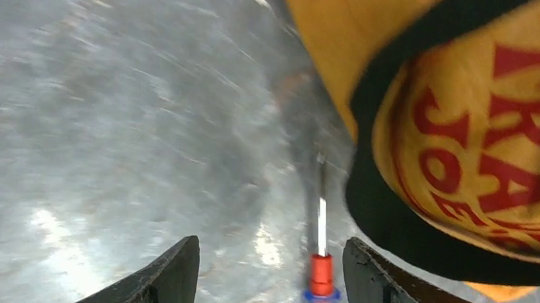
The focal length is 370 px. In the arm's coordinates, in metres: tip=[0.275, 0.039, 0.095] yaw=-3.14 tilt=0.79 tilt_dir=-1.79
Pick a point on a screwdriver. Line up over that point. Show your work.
Screwdriver: at (322, 298)
Going straight down, the gripper lands at: (242, 216)
Error right in the picture ≈ 0.047 m
Error up in the picture ≈ -0.051 m
Picture right, in the arm's axes = (cos(yaw), sin(yaw)) = (cos(-3.14), sin(-3.14)) = (-1.000, -0.002)
Picture up, in the arm's axes = (-sin(yaw), cos(yaw)) = (0.002, -1.000)
Move = error right * picture right + error up * picture up = 0.047 * (-1.000, -0.002) + (-0.051) * (0.002, -1.000) = (-0.047, 0.051) m
Goal = tip + move = (0.275, 0.039) + (-0.047, 0.051) = (0.228, 0.090) m
Length of the move = sqrt((-0.047)^2 + 0.051^2) = 0.069 m
Already lined up (within 0.02 m)? 0.069 >= 0.02, so no
